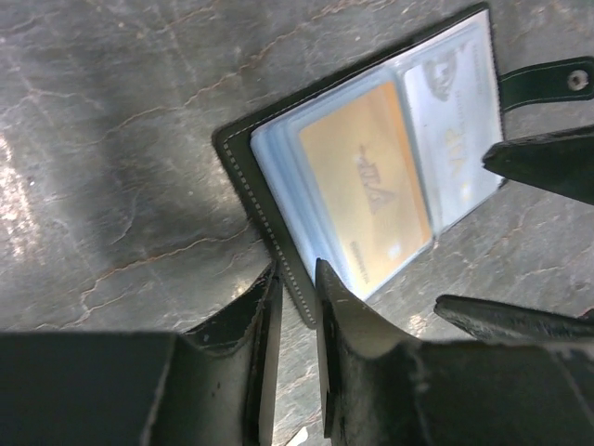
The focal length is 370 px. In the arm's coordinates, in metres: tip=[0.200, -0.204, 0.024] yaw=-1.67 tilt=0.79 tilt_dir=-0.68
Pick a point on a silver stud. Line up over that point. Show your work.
Silver stud: at (578, 80)
Where the gripper would land: (285, 264)
Offset right in the picture ≈ 0.147 m
Offset up in the picture ≈ 0.082 m
Picture right, in the arm's axes = (cos(yaw), sin(yaw)) = (cos(-1.67), sin(-1.67)) = (-0.099, -0.995)
Picture up, in the arm's axes = (-sin(yaw), cos(yaw)) = (0.995, -0.099)
Move = offset right * picture right + offset up * picture up = 0.147 * (-0.099, -0.995) + 0.082 * (0.995, -0.099) = (0.067, -0.154) m
New position = tip + move = (0.200, -0.204) + (0.067, -0.154) = (0.267, -0.358) m
Length of the move = sqrt(0.067^2 + (-0.154)^2) = 0.168 m
Already lined up (within 0.02 m)? 0.168 >= 0.02, so no
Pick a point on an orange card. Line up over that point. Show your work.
Orange card: at (367, 190)
Where the gripper would land: (285, 264)
Offset right in the picture ≈ 0.039 m
Offset up in the picture ≈ 0.030 m
Picture right, in the arm's axes = (cos(yaw), sin(yaw)) = (cos(-1.67), sin(-1.67)) = (-0.099, -0.995)
Picture up, in the arm's axes = (-sin(yaw), cos(yaw)) = (0.995, -0.099)
Move = offset right * picture right + offset up * picture up = 0.039 * (-0.099, -0.995) + 0.030 * (0.995, -0.099) = (0.026, -0.042) m
New position = tip + move = (0.200, -0.204) + (0.026, -0.042) = (0.226, -0.246) m
Length of the move = sqrt(0.026^2 + (-0.042)^2) = 0.049 m
Already lined up (within 0.02 m)? 0.049 >= 0.02, so no
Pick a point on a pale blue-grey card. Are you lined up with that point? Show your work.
Pale blue-grey card: at (450, 139)
Where the gripper would land: (285, 264)
Offset right in the picture ≈ 0.093 m
Offset up in the picture ≈ 0.052 m
Picture right, in the arm's axes = (cos(yaw), sin(yaw)) = (cos(-1.67), sin(-1.67)) = (-0.099, -0.995)
Picture up, in the arm's axes = (-sin(yaw), cos(yaw)) = (0.995, -0.099)
Move = offset right * picture right + offset up * picture up = 0.093 * (-0.099, -0.995) + 0.052 * (0.995, -0.099) = (0.043, -0.098) m
New position = tip + move = (0.200, -0.204) + (0.043, -0.098) = (0.243, -0.302) m
Length of the move = sqrt(0.043^2 + (-0.098)^2) = 0.107 m
Lined up (within 0.02 m)? 0.107 >= 0.02, so no
